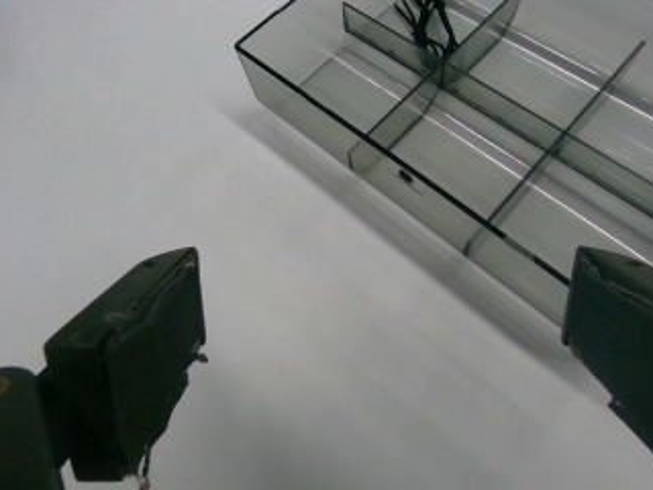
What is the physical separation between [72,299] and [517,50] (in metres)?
0.243

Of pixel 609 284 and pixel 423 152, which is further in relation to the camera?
pixel 423 152

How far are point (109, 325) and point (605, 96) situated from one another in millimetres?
229

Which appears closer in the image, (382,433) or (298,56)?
(382,433)

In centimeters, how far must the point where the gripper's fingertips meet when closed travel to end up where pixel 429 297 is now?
7.7

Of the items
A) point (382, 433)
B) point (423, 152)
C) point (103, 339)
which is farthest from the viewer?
point (423, 152)

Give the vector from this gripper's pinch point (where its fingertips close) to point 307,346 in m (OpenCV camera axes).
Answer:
(-0.022, 0.034, 0.068)

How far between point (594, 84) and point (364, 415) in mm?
187

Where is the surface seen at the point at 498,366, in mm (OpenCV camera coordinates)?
(67, 47, 168)

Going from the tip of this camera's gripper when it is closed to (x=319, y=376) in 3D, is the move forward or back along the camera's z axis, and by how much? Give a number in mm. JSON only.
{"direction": "forward", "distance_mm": 63}

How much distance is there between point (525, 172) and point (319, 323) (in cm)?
11.3

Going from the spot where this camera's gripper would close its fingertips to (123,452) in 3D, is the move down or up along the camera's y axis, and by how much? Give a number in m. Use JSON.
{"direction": "down", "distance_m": 0.025}

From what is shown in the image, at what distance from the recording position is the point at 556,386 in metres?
0.163

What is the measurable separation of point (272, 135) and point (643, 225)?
17.1 cm

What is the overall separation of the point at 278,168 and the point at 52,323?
0.121 m

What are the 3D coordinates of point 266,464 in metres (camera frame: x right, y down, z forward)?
(-0.022, 0.081, 0.165)

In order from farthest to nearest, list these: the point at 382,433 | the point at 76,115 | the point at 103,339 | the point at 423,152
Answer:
the point at 76,115 → the point at 423,152 → the point at 382,433 → the point at 103,339

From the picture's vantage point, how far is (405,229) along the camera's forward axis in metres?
0.194

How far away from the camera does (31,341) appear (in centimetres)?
19.5

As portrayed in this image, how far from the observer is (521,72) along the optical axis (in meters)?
0.215

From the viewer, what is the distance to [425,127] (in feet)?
0.688

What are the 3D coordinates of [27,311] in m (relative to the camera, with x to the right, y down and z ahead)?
(-0.132, 0.029, 0.201)

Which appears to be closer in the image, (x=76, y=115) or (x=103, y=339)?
(x=103, y=339)

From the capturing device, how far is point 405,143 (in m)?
0.208

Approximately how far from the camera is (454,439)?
0.160m

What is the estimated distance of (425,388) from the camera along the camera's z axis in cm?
16.8

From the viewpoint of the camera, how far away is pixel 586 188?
0.615 feet
